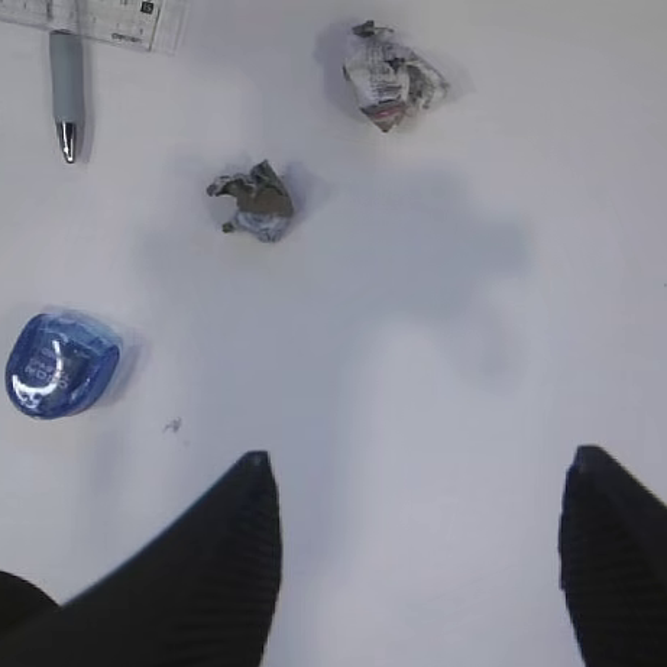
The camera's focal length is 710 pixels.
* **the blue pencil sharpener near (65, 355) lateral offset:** 5.5 inches to the left
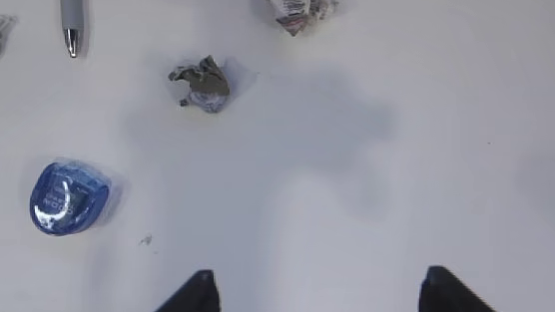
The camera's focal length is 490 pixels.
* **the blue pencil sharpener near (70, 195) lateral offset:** 5.6 inches to the left
